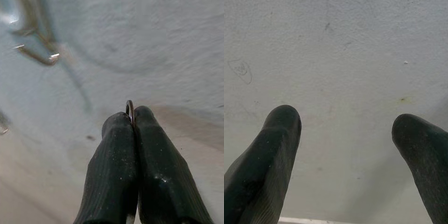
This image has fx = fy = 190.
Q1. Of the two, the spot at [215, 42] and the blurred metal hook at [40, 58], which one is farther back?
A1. The blurred metal hook at [40, 58].

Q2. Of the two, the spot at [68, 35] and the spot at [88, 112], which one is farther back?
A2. The spot at [88, 112].

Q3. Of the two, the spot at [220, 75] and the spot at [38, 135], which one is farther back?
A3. The spot at [38, 135].

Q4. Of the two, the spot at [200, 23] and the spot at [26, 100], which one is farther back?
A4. The spot at [26, 100].

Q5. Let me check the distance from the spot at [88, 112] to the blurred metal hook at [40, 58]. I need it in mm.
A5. 53 mm.

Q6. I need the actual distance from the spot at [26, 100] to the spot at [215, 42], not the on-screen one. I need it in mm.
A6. 181 mm.

